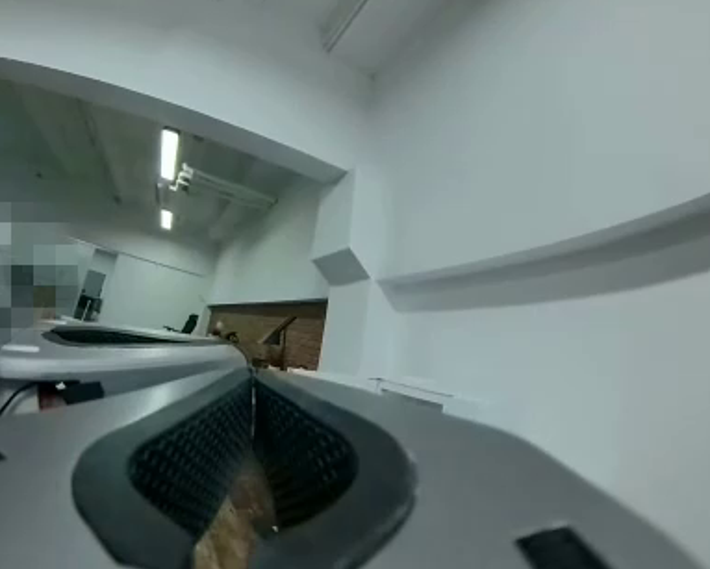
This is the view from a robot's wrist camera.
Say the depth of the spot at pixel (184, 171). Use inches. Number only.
111.1
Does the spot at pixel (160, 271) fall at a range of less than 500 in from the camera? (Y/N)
Y
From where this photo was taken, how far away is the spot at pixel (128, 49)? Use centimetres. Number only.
84.0
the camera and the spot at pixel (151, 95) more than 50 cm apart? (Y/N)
Y
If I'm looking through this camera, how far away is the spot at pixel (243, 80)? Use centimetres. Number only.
127.4
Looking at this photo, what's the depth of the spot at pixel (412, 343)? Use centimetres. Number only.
148.0
